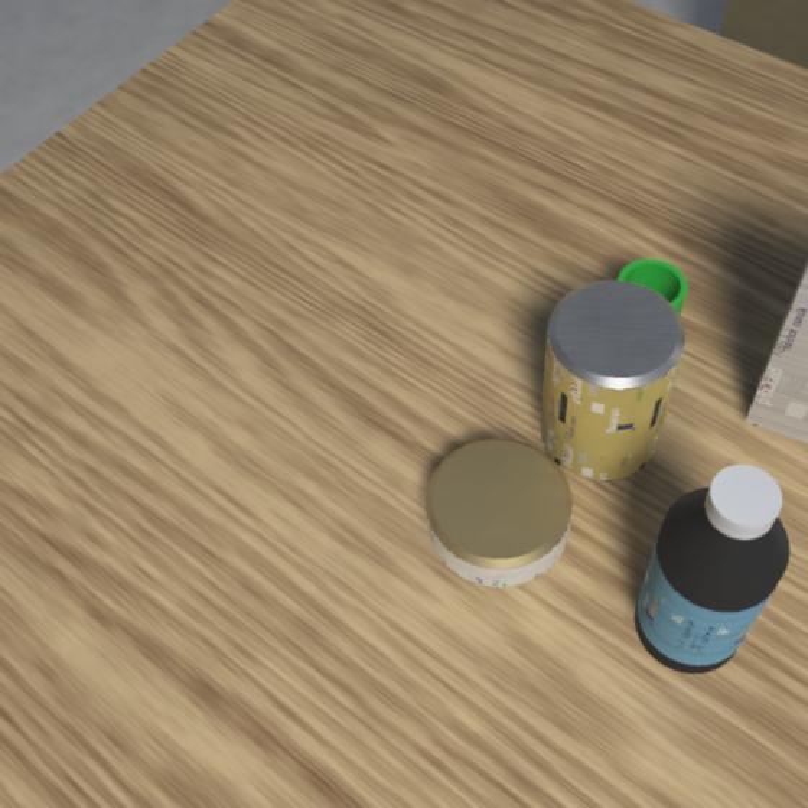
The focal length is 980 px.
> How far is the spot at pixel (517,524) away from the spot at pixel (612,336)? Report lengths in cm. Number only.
11.8
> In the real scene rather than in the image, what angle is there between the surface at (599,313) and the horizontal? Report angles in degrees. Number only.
0
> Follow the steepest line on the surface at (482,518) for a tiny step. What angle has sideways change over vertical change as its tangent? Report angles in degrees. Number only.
90
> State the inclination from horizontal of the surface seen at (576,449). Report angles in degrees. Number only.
90
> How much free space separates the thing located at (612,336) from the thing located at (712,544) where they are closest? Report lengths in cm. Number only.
6.5
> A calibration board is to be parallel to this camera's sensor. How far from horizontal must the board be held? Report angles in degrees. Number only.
33
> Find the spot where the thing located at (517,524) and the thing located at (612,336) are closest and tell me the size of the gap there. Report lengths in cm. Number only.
1.1
